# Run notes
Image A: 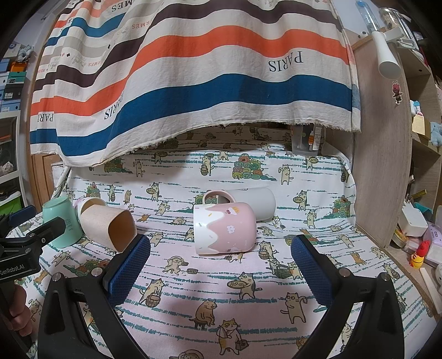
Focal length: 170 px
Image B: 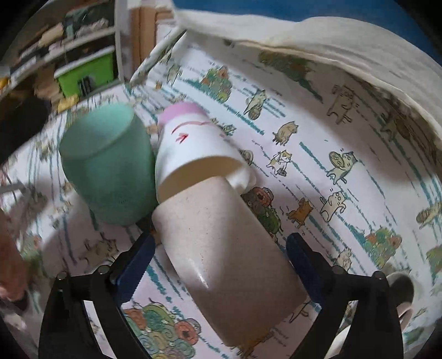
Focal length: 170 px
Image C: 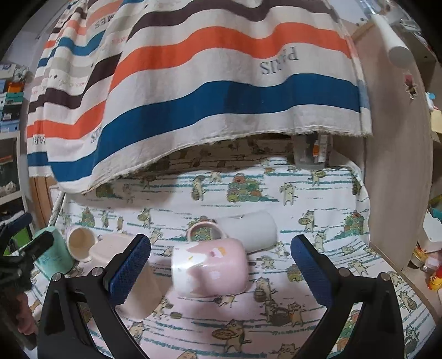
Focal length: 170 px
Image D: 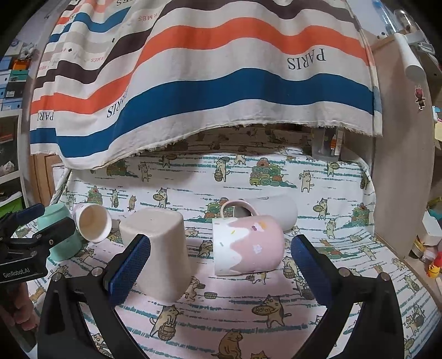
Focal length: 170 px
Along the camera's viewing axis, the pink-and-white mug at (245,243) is 19 cm out.
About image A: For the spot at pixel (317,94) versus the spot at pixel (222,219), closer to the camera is the spot at pixel (222,219).
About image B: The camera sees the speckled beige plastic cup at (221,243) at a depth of 9 cm.
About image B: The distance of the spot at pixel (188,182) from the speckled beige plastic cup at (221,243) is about 5 cm.
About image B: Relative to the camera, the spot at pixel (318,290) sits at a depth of 6 cm.
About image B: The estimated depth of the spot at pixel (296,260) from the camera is 9 cm.
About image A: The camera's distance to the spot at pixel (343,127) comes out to 31 cm.
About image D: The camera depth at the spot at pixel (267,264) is 20 cm.
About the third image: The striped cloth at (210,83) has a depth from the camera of 26 cm.
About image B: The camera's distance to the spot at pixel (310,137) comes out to 20 cm.
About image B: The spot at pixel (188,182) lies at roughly 12 cm from the camera.
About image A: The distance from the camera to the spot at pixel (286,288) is 19 cm.
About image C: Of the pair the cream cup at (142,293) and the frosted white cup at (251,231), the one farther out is the frosted white cup.
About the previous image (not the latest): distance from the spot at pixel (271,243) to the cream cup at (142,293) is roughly 24 cm
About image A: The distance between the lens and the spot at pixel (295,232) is 36 cm.
